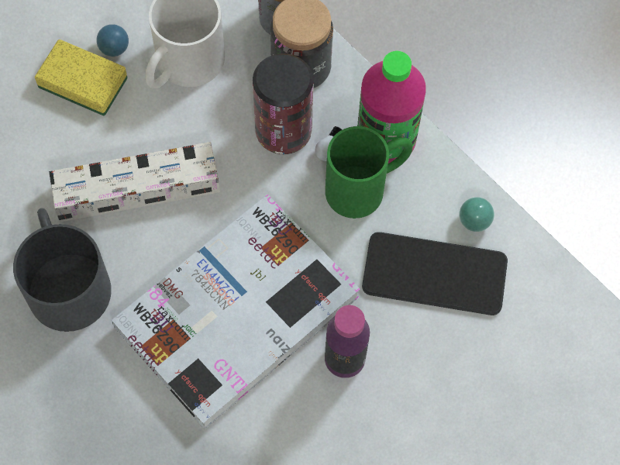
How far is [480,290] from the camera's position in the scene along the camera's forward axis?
142.9 centimetres

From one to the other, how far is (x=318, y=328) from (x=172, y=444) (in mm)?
200

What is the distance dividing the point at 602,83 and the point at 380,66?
4.242 ft

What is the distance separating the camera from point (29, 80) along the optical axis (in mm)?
1535

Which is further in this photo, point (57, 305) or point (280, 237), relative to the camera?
point (280, 237)

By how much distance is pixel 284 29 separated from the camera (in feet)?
4.741

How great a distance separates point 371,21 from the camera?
8.600 ft

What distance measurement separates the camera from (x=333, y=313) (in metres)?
1.411

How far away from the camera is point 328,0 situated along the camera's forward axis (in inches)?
103.91

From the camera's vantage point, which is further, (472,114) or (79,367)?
(472,114)

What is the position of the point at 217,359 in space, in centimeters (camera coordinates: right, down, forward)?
(-9.8, 13.4, 137.6)

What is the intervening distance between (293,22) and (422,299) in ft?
1.116

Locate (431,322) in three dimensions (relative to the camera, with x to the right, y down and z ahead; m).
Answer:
(0.133, 0.098, 1.423)

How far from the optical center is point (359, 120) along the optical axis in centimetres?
145.9

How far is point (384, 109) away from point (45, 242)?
0.391 metres

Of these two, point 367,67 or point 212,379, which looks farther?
point 367,67

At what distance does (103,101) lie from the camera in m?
1.497
